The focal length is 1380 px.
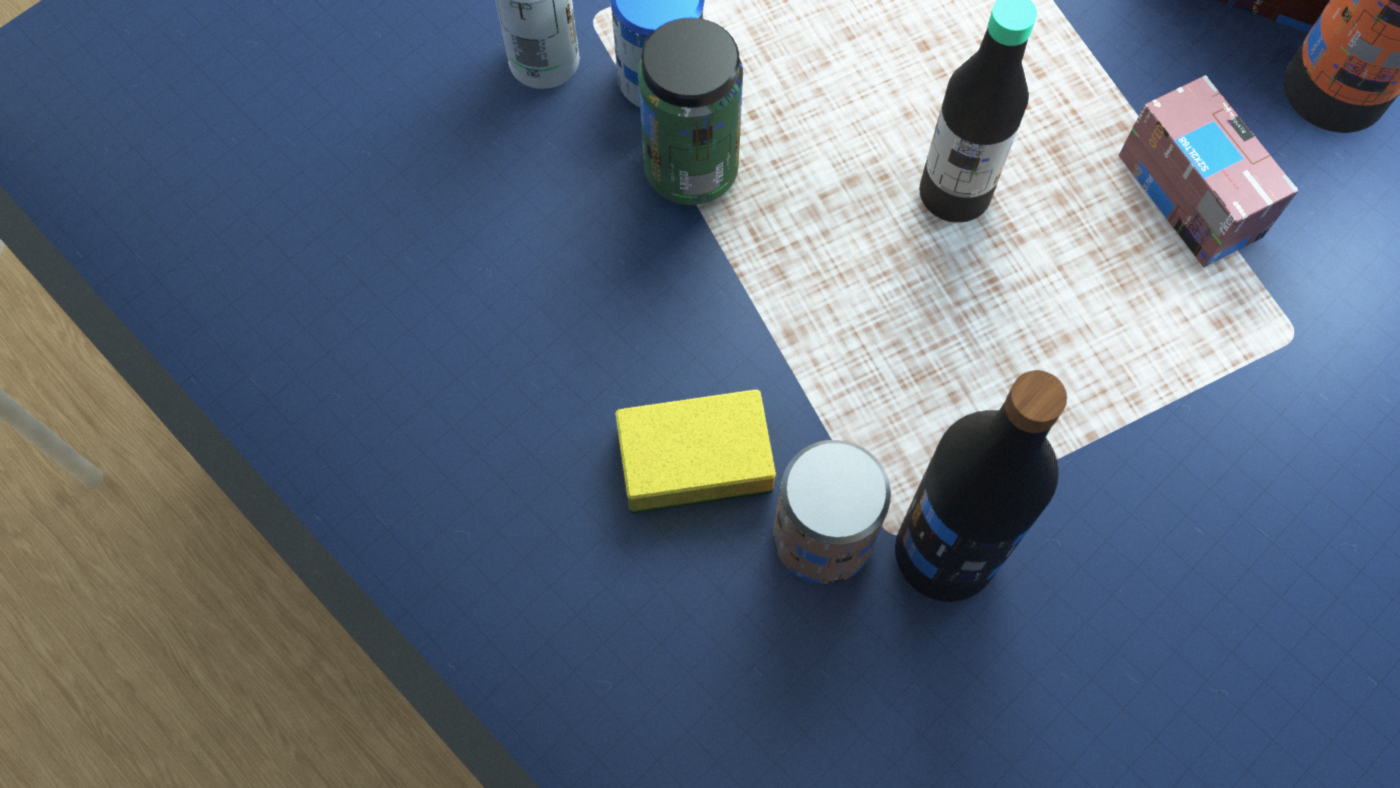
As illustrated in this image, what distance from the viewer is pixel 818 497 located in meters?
0.919

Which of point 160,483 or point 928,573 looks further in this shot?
point 160,483

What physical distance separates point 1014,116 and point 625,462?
37.7 centimetres

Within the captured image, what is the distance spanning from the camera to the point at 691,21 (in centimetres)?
101.6

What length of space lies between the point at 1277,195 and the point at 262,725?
1.436 m

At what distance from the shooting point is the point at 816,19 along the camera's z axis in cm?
120.2

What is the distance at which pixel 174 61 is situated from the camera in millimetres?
1185

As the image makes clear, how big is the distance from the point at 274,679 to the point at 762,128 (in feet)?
3.727

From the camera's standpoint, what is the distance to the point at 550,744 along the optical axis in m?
0.965

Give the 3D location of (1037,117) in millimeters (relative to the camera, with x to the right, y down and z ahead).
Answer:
(285, -233, 1164)

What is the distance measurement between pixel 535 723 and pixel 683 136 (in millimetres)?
441

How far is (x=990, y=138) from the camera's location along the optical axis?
1.010 m

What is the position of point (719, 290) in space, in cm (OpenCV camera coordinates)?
(1.6, -8.3, 110.1)

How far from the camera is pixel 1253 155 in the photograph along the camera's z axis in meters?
1.062

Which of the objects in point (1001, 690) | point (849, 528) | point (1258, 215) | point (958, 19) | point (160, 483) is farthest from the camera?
point (160, 483)

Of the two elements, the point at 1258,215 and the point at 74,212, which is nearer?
the point at 1258,215

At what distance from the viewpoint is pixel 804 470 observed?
926 millimetres

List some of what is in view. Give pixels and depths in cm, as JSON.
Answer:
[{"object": "bottle", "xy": [982, 492], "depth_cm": 81.6}, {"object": "can", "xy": [830, 510], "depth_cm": 91.5}]
